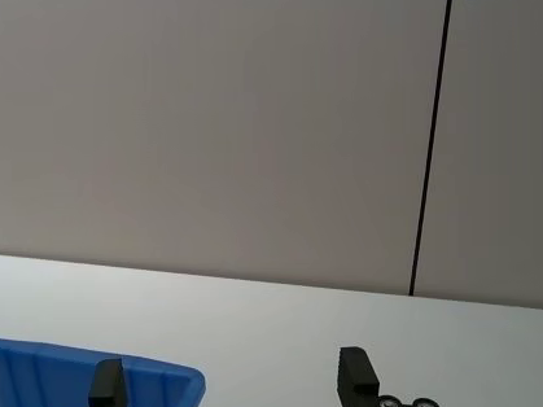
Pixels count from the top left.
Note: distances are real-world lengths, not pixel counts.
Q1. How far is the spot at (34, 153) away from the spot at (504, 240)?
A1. About 52.5 cm.

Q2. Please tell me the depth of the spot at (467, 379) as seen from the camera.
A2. About 43.1 cm from the camera.

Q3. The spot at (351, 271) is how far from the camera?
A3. Maybe 57.5 cm.

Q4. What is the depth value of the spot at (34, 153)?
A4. The camera is 58.4 cm from the spot at (34, 153).

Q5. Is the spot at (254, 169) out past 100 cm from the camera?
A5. no

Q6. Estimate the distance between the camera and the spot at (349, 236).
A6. Roughly 56.2 cm from the viewpoint.

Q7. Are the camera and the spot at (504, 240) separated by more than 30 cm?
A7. yes

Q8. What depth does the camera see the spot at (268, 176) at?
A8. 55.4 cm or so.

